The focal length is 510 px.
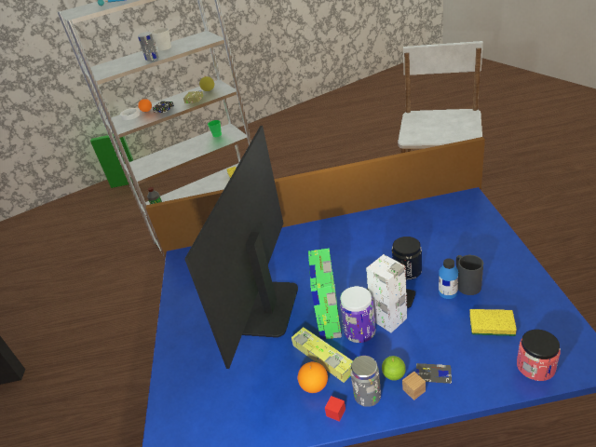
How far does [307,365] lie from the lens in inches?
50.38

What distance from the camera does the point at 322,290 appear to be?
51.60 inches

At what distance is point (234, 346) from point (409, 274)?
0.580 metres

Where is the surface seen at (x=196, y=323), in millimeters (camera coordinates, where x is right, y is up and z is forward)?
(-313, -307, 1552)

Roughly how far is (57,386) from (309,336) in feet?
5.168

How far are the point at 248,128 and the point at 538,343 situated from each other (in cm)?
201.5

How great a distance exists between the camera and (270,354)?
141.3 cm

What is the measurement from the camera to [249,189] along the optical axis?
139.8 centimetres

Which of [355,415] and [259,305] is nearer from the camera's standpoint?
[355,415]

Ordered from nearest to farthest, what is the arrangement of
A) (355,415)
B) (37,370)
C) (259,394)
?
(355,415) → (259,394) → (37,370)

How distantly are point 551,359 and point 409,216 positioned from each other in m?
0.748

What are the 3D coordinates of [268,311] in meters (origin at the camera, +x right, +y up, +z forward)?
(-0.088, -0.264, 1.520)

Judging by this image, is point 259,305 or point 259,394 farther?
point 259,305

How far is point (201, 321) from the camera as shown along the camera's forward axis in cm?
155.5

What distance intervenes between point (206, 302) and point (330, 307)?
365mm

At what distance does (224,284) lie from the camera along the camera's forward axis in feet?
4.062

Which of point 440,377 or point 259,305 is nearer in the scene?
point 440,377

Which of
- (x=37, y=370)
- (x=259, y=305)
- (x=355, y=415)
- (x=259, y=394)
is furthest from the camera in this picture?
(x=37, y=370)

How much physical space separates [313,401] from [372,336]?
0.821ft

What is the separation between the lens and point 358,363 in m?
1.196

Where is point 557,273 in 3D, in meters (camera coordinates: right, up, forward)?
(1.256, -0.241, 2.450)

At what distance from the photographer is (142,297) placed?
2771 mm

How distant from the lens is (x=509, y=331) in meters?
1.327
